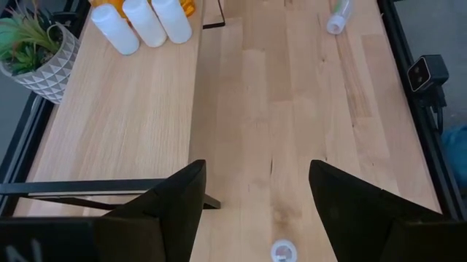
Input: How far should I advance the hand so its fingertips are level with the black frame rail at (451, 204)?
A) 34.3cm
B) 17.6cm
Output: B
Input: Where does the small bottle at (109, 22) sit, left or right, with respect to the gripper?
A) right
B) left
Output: B
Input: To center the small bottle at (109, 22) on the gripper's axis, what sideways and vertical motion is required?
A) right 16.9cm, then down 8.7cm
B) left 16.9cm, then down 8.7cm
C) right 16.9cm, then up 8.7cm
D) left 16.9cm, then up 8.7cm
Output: D
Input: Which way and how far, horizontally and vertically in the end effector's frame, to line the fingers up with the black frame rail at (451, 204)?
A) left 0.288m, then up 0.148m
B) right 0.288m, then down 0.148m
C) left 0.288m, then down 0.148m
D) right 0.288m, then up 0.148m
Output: B
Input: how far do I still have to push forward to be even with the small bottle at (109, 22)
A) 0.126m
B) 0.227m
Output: B
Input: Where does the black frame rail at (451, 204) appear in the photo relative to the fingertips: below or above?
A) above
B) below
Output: B
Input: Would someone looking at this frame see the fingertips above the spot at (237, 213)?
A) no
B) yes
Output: B
